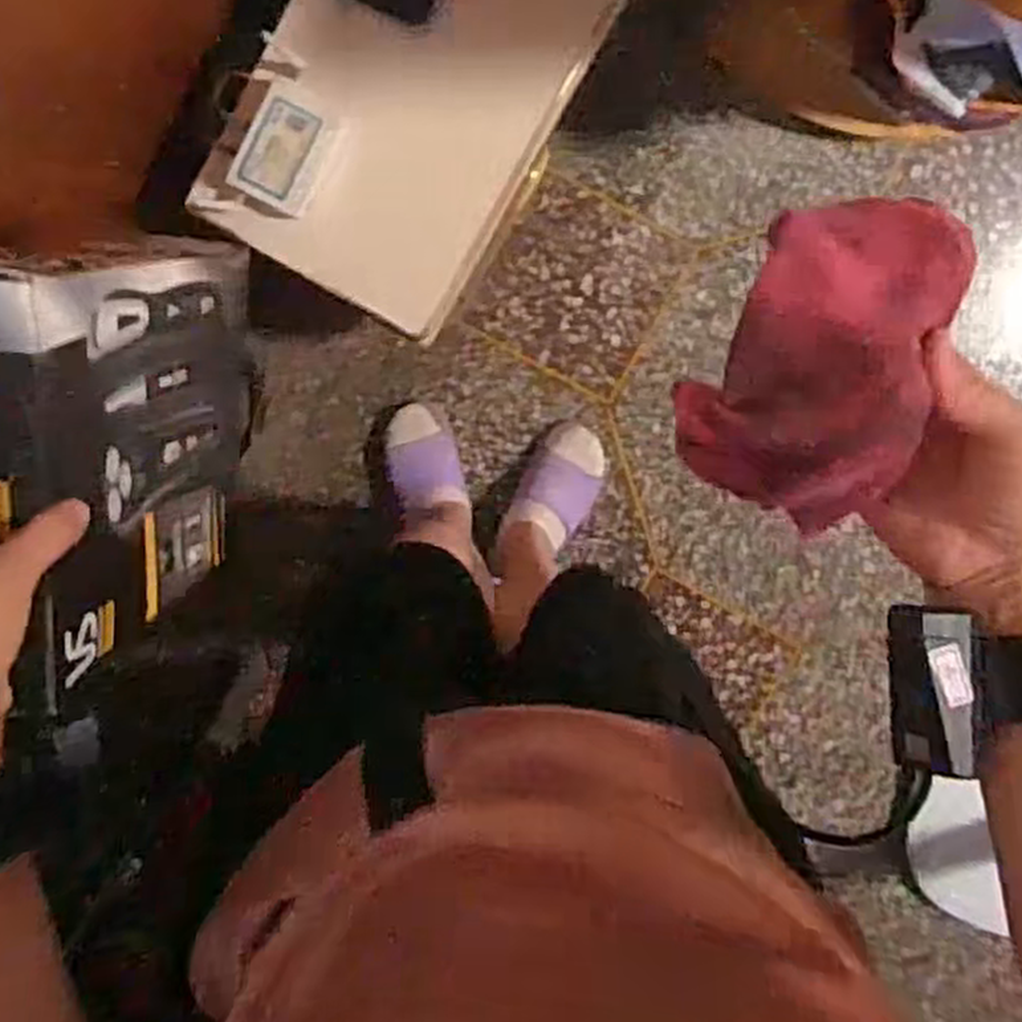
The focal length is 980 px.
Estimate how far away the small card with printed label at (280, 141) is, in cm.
109.8
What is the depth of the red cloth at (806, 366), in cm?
42.2
